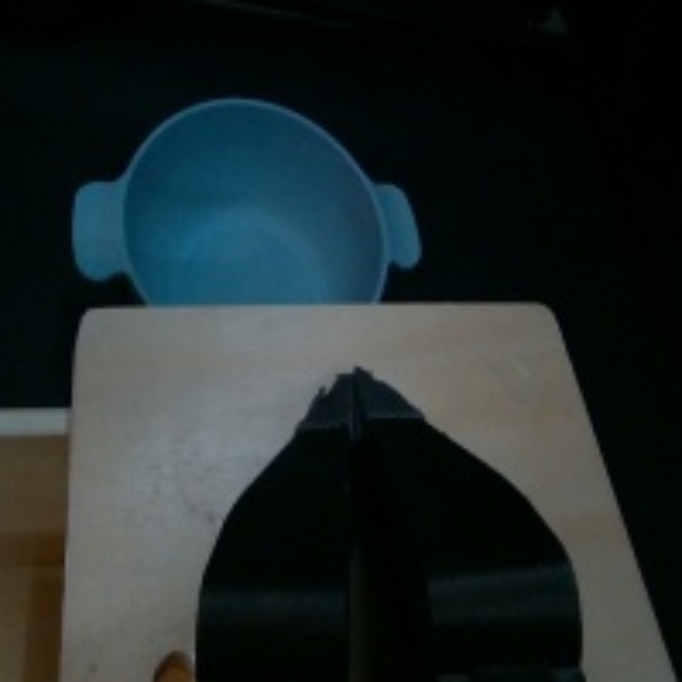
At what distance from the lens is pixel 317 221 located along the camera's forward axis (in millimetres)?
362

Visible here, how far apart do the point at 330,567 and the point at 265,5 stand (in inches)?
18.85

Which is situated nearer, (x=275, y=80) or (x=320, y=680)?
(x=320, y=680)

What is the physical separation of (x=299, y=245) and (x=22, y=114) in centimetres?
20.5

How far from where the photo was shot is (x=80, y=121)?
1.237 ft

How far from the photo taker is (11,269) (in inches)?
12.32

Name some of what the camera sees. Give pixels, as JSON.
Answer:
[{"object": "pale wooden board", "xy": [231, 478]}]

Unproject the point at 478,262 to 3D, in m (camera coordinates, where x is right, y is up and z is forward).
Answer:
(0.105, 0.045, 0.417)

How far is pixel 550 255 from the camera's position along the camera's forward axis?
0.441 m

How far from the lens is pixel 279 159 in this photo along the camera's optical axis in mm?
353

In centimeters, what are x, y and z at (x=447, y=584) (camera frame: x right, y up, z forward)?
(1.4, -2.5, 7.3)

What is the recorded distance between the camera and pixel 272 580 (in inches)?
2.88

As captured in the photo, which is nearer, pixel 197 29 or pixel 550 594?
pixel 550 594

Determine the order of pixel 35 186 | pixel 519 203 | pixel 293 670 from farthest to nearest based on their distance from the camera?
1. pixel 519 203
2. pixel 35 186
3. pixel 293 670

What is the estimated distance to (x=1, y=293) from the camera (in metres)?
0.305

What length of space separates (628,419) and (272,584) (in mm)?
384

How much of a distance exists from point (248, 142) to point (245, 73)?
0.120 metres

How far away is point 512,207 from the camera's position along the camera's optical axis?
45.6 centimetres
